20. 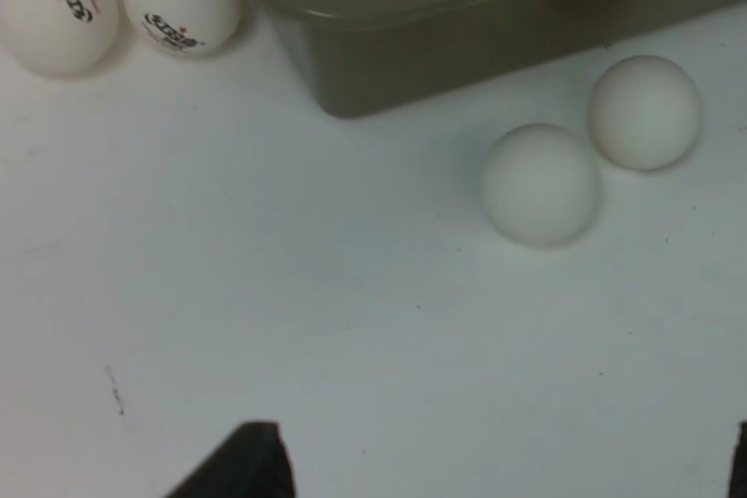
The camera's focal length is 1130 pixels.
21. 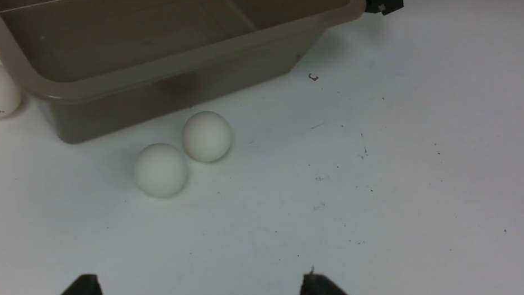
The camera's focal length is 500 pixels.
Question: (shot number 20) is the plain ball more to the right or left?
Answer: Right

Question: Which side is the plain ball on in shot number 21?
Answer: Left

